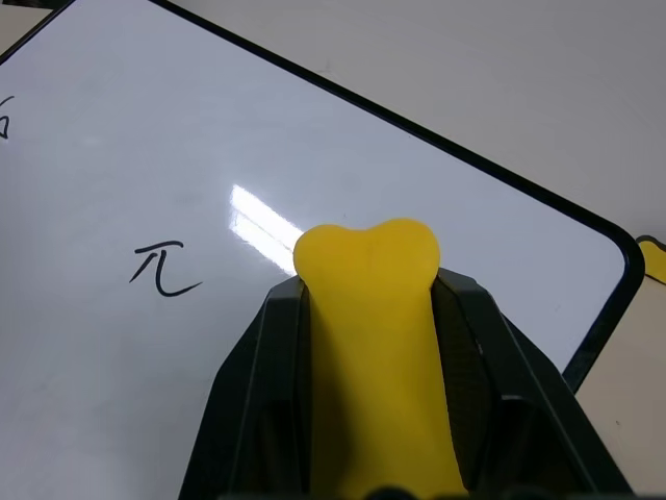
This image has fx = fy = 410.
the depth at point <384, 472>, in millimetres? 81 mm
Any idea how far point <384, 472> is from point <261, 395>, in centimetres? 3.6 cm
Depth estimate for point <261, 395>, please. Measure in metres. 0.063 m
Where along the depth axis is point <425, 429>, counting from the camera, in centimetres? 8.4 cm
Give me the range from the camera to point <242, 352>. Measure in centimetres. 7.0 cm
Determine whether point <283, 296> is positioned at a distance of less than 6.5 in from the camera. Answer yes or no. Yes
